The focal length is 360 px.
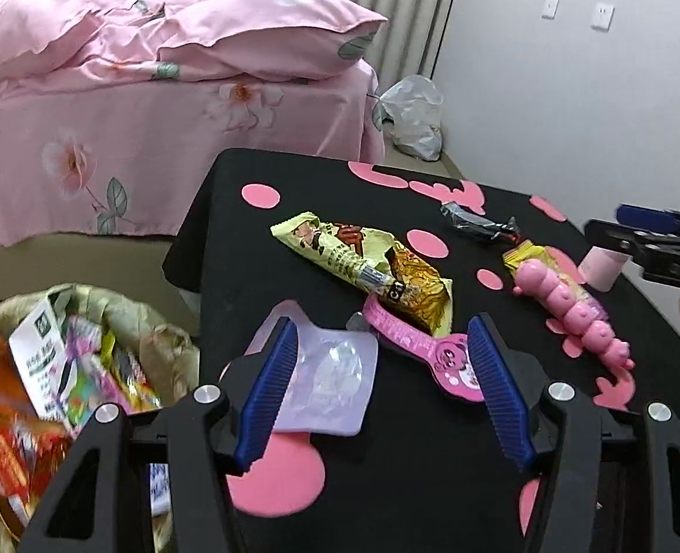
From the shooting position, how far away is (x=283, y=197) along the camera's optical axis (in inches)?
13.44

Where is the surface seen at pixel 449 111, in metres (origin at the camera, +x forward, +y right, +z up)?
(1.785, 0.605, 0.921)

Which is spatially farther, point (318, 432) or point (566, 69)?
point (566, 69)

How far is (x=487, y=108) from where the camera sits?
1403 millimetres

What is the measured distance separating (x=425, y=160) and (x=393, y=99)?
1.222ft

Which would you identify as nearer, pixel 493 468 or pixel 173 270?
pixel 493 468

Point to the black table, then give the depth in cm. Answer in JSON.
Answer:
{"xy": [414, 505], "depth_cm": 14.8}

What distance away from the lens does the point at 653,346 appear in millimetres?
287

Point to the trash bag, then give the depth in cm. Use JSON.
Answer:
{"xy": [413, 120], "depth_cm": 168.4}

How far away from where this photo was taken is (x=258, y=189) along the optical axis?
0.342 m

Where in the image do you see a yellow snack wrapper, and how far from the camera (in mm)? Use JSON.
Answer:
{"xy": [365, 267], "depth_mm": 244}

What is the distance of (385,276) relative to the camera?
238 millimetres

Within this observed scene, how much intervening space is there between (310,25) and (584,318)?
1.437 feet

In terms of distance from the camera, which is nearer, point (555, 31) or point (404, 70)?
point (555, 31)

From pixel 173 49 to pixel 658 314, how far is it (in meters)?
0.750

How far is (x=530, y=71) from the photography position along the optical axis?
1.066 m

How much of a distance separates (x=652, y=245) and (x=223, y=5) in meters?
0.551

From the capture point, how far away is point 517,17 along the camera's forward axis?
1.078 metres

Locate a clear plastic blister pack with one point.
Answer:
[326, 377]

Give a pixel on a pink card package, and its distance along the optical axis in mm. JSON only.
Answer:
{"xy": [429, 349], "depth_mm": 211}

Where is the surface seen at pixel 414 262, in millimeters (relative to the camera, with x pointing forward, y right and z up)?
(254, 53, 10)

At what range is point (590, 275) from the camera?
0.361 m
